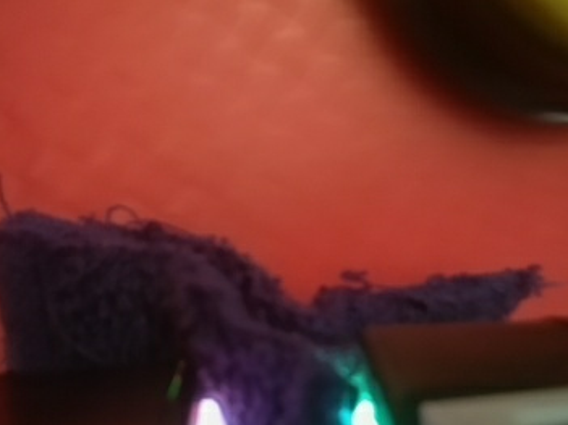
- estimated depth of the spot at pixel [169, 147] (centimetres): 11.2
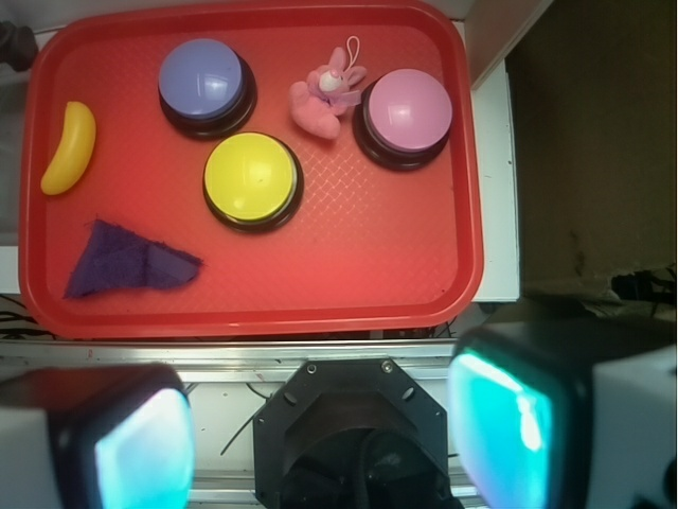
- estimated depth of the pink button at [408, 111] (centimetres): 29.7
